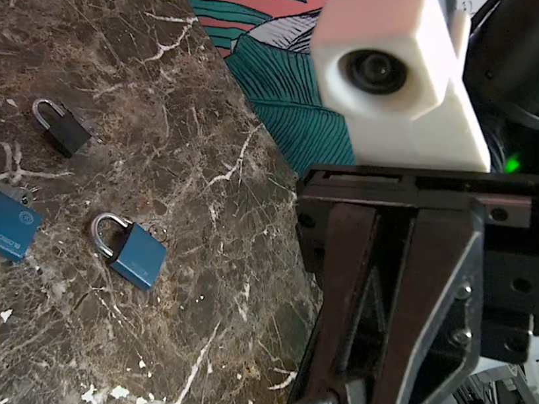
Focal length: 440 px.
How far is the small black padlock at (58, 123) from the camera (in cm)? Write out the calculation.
Physical size: about 5.7 cm
Endpoints: (36, 99), (81, 149)
Size in pixels = sqrt((81 - 36)^2 + (149 - 99)^2) = 67 px
Distance = focal length * physical size / size in pixels = 440 * 5.7 / 67 = 37.4 cm
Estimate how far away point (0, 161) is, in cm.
33.8
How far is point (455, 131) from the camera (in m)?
0.153
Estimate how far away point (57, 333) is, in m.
0.322
